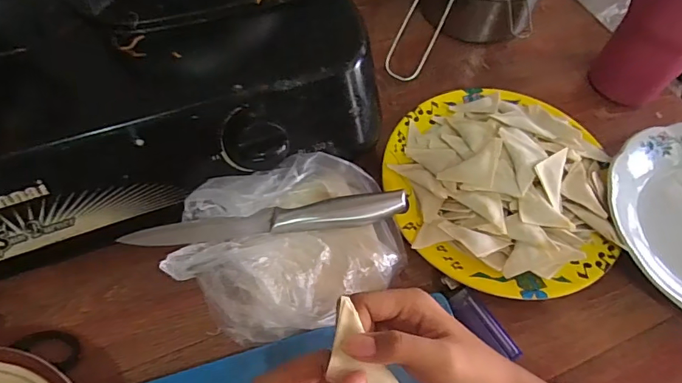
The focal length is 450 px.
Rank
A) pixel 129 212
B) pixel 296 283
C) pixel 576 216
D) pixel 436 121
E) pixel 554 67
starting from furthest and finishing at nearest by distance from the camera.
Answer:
pixel 554 67 → pixel 436 121 → pixel 576 216 → pixel 129 212 → pixel 296 283

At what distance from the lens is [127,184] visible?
338 mm

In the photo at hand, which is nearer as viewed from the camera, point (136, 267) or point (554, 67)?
point (136, 267)

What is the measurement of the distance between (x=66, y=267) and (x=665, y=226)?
1.802 feet

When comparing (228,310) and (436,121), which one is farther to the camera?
(436,121)

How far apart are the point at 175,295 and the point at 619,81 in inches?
18.88

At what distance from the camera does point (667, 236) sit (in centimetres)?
43.9

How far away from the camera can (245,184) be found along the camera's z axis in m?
0.351

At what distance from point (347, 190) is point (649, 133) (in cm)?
29.4

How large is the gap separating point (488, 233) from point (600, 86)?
0.249 m

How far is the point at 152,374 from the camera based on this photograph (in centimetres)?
33.3

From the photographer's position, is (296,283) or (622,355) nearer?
(296,283)

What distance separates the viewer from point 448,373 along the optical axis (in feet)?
0.803

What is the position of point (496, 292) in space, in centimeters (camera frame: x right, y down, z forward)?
(12.4, 8.1, 35.7)

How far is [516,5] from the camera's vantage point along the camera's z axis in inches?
19.19

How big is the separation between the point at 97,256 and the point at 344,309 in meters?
0.236

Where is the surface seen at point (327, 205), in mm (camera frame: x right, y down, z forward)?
(-10, 11, 361)

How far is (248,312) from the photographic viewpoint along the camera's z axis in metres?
0.318

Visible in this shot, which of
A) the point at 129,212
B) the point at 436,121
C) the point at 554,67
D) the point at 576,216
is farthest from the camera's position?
the point at 554,67

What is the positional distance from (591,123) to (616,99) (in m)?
0.046

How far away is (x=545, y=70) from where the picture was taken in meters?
0.516

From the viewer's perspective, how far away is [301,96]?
366 millimetres

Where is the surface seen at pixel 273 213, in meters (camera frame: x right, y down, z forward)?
(-0.054, 0.018, 0.362)
